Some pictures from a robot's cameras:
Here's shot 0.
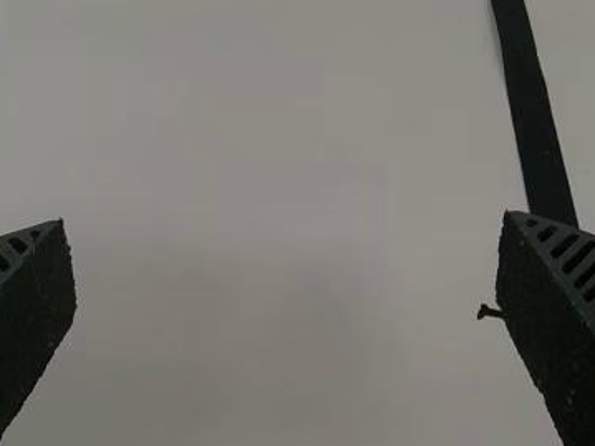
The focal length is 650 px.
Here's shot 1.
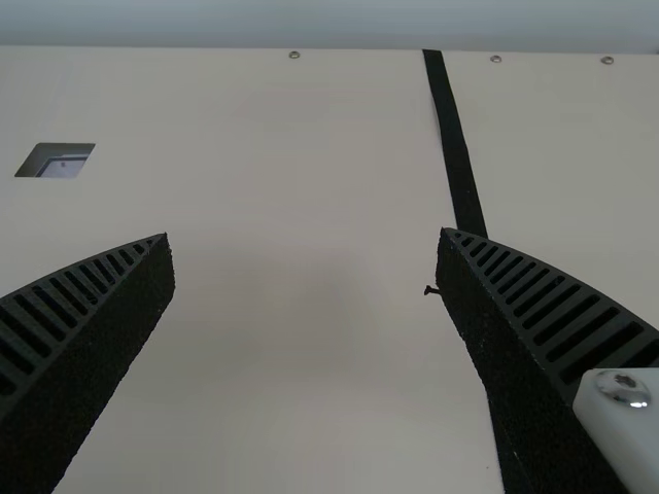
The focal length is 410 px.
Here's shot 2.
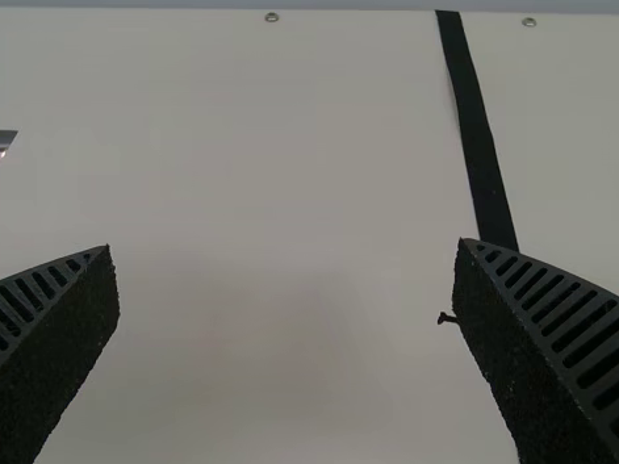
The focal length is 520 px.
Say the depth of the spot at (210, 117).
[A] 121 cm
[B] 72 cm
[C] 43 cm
C

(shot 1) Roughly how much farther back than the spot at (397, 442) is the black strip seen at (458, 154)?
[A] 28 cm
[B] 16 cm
B

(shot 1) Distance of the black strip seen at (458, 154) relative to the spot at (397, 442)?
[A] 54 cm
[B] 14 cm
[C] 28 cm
C

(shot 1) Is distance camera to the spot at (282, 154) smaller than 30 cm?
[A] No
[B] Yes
A

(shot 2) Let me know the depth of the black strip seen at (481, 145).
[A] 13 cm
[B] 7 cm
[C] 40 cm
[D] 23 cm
C

